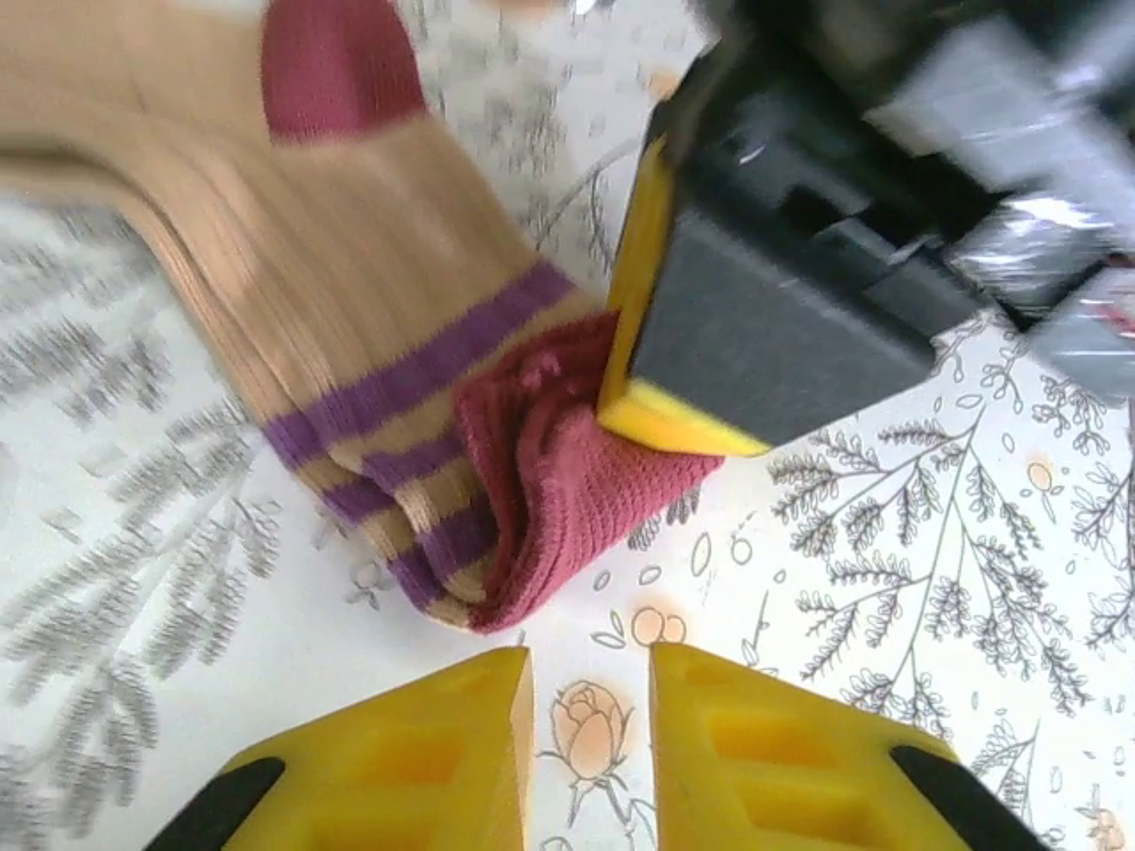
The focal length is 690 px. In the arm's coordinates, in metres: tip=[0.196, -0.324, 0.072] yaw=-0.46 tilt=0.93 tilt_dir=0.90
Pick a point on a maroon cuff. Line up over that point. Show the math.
Maroon cuff: at (563, 470)
Spot straight below the gripper: (510, 706)
Gap right in the picture ≈ 0.003 m
Gap up in the picture ≈ 0.041 m
Picture right, in the arm's axes = (cos(yaw), sin(yaw)) = (cos(-0.46), sin(-0.46)) = (0.896, -0.444)
Picture up, in the arm's axes = (-sin(yaw), cos(yaw)) = (0.444, 0.896)
Move = gap right × picture right + gap up × picture up = 0.003 × (0.896, -0.444) + 0.041 × (0.444, 0.896) = (0.021, 0.035) m
Goal = tip + move = (0.196, -0.324) + (0.021, 0.035) = (0.217, -0.289) m
Distance to move = √(0.021² + 0.035²) = 0.041 m
Lined up before moving (within 0.02 m)? 0.041 ≥ 0.02, so no
